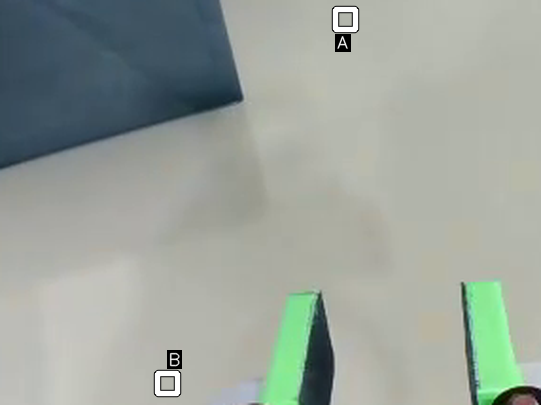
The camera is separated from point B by 16.1 inches.
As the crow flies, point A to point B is 9.7 inches.
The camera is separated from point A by 16.1 inches.
